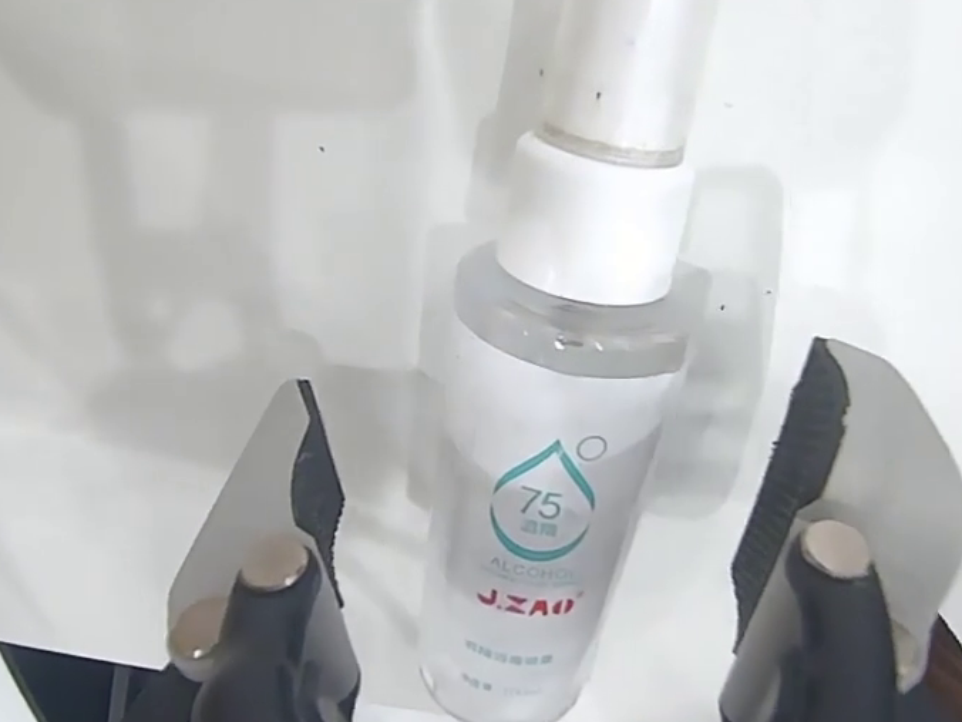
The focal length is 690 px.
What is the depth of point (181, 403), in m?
0.145
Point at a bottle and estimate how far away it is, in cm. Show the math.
Location: (568, 336)
Edge pixels: (456, 305), (687, 337)
Span in the image = √((687 − 456)² + (337 − 305)²) = 233 px
True span ≈ 3.5 cm
Distance from the camera = focal length × true span / span in the image = 690 × 3.5 / 233 = 10.4 cm
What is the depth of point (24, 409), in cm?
14.7
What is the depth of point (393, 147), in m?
0.115
